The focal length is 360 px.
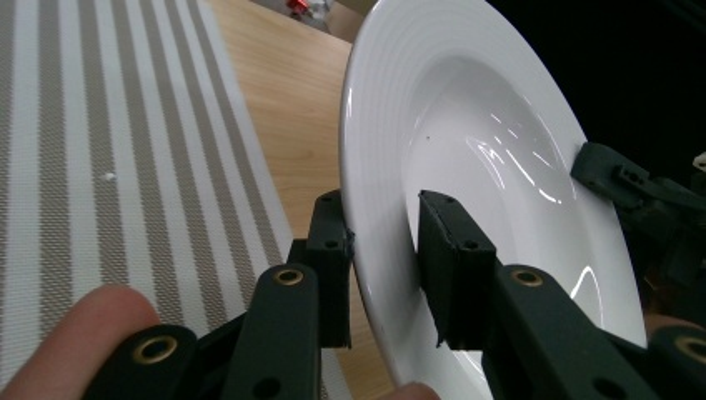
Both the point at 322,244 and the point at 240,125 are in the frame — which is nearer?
the point at 322,244

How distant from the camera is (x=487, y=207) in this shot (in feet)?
0.610

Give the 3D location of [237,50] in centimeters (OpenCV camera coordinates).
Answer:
(-11.4, -14.9, 36.0)

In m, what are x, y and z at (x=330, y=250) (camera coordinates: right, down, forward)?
(-0.004, 0.011, 0.075)

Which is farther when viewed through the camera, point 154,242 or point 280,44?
point 280,44

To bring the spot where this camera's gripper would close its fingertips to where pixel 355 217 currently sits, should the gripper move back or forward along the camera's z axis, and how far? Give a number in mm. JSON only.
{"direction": "back", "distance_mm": 28}

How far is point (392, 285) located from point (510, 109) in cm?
14.8

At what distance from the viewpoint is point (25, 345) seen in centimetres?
14.5

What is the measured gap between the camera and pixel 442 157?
0.171 m

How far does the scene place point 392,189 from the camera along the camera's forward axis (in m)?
0.097

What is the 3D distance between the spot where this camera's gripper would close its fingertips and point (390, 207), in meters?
0.018

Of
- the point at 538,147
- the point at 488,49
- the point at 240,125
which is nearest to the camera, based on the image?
the point at 488,49

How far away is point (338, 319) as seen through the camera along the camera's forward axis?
0.258 feet

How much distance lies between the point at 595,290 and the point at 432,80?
5.86 inches

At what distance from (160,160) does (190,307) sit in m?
0.100

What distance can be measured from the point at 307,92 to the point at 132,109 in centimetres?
18.8

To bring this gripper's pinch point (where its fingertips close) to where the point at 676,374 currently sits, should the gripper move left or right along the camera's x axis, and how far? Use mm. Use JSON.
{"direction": "right", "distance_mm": 37}

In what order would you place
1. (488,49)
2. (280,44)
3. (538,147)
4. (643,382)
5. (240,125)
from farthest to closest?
1. (280,44)
2. (240,125)
3. (538,147)
4. (488,49)
5. (643,382)

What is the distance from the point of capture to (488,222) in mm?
184

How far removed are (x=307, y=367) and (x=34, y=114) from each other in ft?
0.786

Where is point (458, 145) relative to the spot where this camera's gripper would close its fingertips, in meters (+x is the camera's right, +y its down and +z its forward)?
(0.043, -0.033, 0.068)

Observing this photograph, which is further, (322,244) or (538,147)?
(538,147)

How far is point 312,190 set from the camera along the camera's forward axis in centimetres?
30.1

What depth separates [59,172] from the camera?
190 millimetres

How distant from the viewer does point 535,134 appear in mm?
202

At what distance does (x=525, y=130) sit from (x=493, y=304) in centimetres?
15.8

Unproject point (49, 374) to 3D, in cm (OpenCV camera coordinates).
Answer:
(-4.4, 2.6, 5.2)
